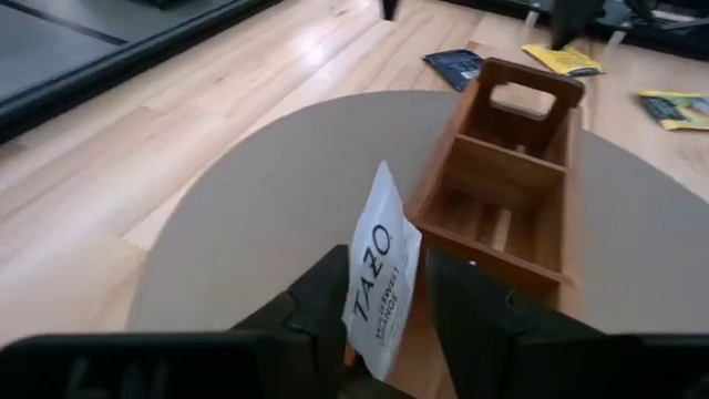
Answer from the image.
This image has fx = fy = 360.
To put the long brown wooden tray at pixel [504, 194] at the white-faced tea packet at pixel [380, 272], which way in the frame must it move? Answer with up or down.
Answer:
down
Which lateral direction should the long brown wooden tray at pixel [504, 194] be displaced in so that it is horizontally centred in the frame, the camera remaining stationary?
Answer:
left
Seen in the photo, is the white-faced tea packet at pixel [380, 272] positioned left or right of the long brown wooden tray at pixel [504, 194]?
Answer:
left
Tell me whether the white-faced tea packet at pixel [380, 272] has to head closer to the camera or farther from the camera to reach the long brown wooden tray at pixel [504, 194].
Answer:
farther
